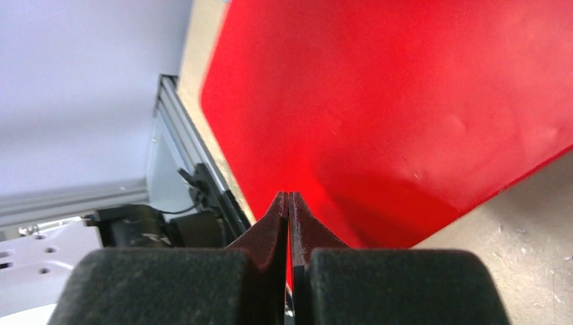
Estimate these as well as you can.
**I'm trying to figure out how much farther back pixel <127, 187> is than pixel <208, 166>. Any idea?**
25.0 centimeters

**how far away is pixel <119, 111> from pixel <127, 187>**
21.9 centimeters

**Estimate how far pixel <259, 131> lies from pixel <53, 103> in the physical scene.**
43.6 centimeters

**Now find how far pixel <444, 191> is from pixel <208, 166>.**
35.4 centimeters

**For pixel <543, 170> and pixel <119, 111>, which is farther from the camera?**
pixel <119, 111>

**Which has the larger distance to the camera, pixel <444, 191> or pixel <259, 131>?**
pixel <259, 131>

**I'm checking: pixel <53, 103> further than 80 centimeters from the camera? Return a boolean.**
false

